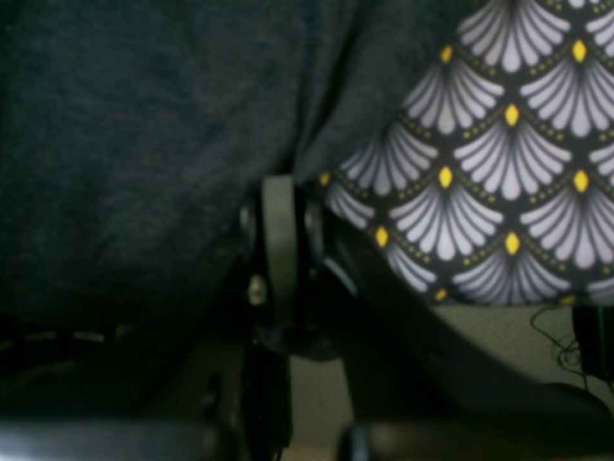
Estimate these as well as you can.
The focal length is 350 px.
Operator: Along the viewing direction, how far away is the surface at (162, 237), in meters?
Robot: 0.111 meters
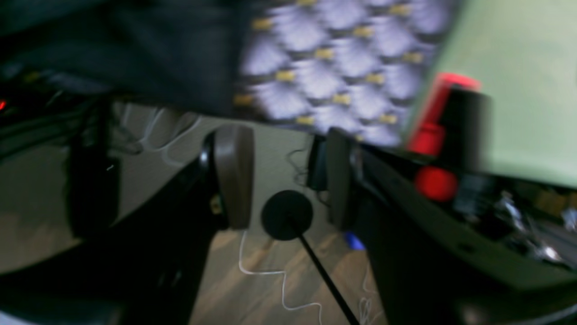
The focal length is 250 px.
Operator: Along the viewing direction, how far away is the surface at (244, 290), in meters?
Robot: 1.048 meters
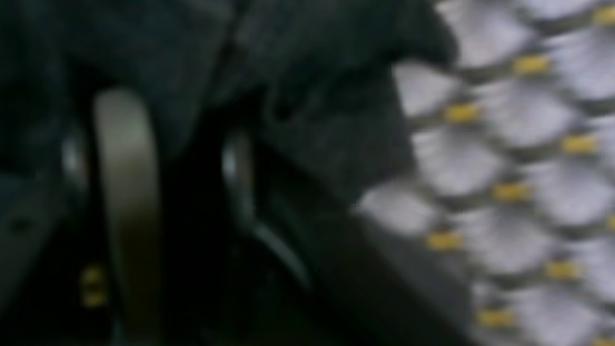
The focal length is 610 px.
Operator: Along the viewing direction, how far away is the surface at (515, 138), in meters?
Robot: 0.206 meters
